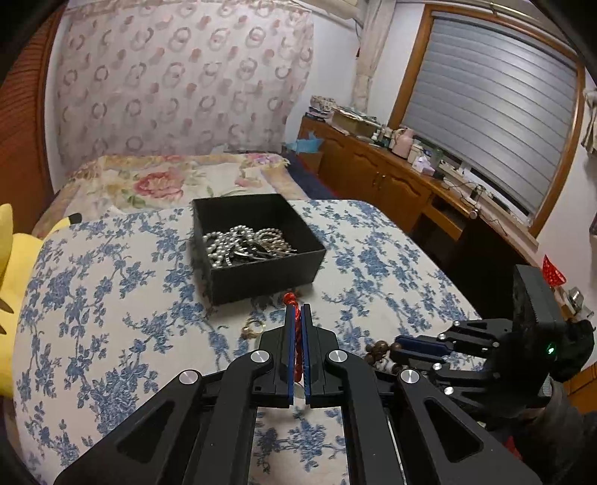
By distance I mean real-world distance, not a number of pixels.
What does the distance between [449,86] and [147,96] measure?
2.411m

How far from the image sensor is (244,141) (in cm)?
193.4

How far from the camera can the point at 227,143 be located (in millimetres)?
1882

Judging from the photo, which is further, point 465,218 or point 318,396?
point 465,218

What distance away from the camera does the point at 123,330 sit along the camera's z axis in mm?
170

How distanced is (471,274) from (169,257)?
914 mm

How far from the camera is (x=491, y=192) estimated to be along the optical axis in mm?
1164

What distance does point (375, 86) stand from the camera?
1678 millimetres

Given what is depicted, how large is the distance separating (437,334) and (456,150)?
5.644 ft

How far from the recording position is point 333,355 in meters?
0.079

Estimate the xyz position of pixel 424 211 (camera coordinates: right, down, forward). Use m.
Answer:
(0.771, -0.260, 1.234)

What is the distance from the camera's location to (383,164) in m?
1.425

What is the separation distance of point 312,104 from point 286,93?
329 millimetres

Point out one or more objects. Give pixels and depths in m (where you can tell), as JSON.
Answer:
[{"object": "wooden cabinet", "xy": [391, 180], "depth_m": 1.396}, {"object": "red braided cord bracelet", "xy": [297, 325]}, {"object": "brown wooden bead bracelet", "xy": [377, 351]}, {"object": "yellow plush toy", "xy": [10, 254]}, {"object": "black box", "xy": [261, 271], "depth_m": 0.223}]

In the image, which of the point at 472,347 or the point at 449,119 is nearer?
the point at 472,347

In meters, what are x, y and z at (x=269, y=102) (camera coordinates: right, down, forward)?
(-0.259, -1.387, 1.756)

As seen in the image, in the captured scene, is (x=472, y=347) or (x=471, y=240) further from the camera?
(x=471, y=240)

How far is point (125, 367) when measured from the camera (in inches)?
5.73
